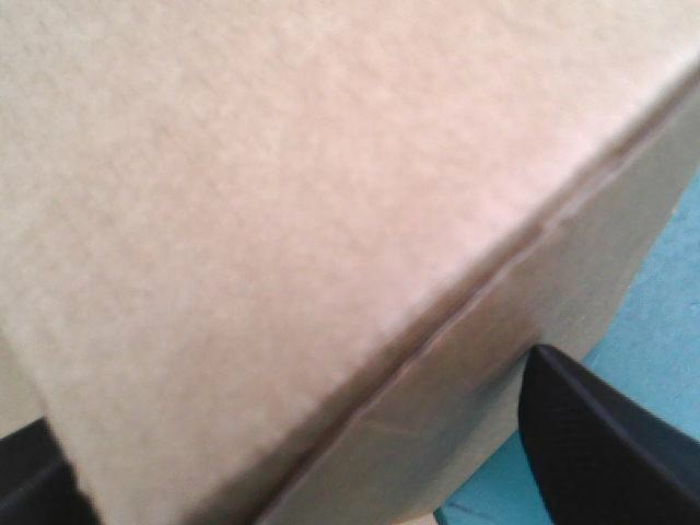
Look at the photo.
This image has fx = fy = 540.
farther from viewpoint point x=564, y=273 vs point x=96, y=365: Point x=564, y=273.
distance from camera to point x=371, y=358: 6.3cm.
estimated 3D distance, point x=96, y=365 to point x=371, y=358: 3.6cm.
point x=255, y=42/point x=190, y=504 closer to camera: Point x=190, y=504.
